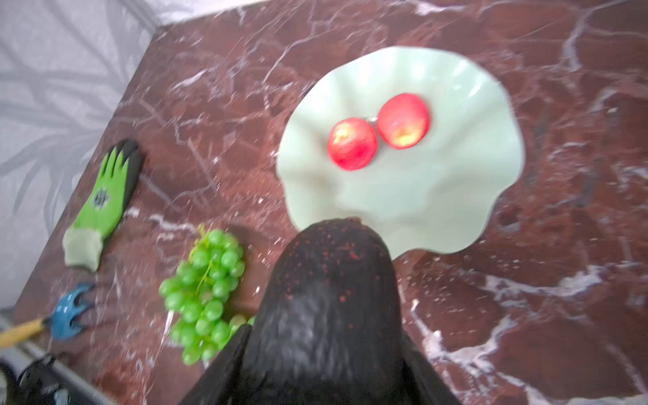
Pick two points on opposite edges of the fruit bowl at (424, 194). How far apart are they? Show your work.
Actual span ≈ 22.7 cm
Edge pixels: (291, 116), (514, 182)
Span in pixels = √((514 − 291)² + (182 − 116)²) = 233 px
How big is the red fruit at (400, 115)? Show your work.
Actual span ≈ 5.3 cm
Edge pixels: (391, 99), (417, 143)
Span in pixels = √((417 − 391)² + (143 − 99)²) = 51 px
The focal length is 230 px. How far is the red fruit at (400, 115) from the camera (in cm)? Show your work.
Depth = focal length × actual span / span in pixels = 230 × 5.3 / 51 = 23.9 cm
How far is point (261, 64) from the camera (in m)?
0.427
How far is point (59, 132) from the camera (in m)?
0.517
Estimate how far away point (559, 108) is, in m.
0.244
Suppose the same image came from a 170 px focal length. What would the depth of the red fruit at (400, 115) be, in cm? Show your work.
Depth = focal length × actual span / span in pixels = 170 × 5.3 / 51 = 17.7 cm
